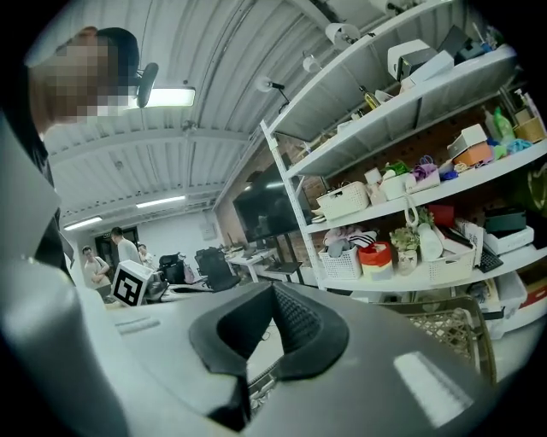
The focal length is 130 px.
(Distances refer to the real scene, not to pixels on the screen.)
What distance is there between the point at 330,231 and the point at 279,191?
1.998 feet

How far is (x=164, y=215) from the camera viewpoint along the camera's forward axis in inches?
138.59

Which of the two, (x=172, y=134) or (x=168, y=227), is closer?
(x=172, y=134)

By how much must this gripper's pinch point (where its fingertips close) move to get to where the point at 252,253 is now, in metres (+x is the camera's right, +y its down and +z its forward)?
(-0.330, 0.517, 1.962)

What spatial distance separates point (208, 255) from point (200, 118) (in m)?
2.392

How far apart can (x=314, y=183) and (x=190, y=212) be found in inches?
171.36

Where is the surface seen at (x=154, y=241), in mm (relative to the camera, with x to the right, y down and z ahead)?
(-3850, 733, 3274)

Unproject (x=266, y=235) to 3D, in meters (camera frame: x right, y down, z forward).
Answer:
(-0.084, 0.216, 1.582)

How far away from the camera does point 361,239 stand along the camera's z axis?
712mm

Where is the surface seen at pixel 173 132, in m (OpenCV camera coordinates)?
(-1.403, -1.220, 1.353)

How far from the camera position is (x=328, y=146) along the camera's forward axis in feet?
2.035

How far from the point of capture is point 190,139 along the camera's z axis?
1530 mm

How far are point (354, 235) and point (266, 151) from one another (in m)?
1.826

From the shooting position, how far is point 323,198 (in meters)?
0.687

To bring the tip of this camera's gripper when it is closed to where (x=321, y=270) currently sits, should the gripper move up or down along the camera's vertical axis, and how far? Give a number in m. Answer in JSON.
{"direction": "down", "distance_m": 0.337}

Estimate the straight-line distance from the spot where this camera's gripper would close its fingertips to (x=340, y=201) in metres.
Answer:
0.650

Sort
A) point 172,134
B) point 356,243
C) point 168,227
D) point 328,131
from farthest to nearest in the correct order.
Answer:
point 168,227 → point 172,134 → point 328,131 → point 356,243

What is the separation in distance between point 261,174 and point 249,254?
1307mm

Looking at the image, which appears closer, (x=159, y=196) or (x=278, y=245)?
(x=278, y=245)

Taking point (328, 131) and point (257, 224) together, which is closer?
point (328, 131)

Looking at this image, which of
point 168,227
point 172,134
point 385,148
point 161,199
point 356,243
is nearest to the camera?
point 356,243

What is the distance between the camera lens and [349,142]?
63.1 centimetres

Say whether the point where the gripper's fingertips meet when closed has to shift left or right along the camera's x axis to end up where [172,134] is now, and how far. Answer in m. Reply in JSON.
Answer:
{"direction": "left", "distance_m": 1.404}

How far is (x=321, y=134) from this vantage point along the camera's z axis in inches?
46.13

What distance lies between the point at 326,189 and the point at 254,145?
1.504 m

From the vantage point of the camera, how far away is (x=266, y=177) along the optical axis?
132.8 centimetres

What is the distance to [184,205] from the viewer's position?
3729 mm
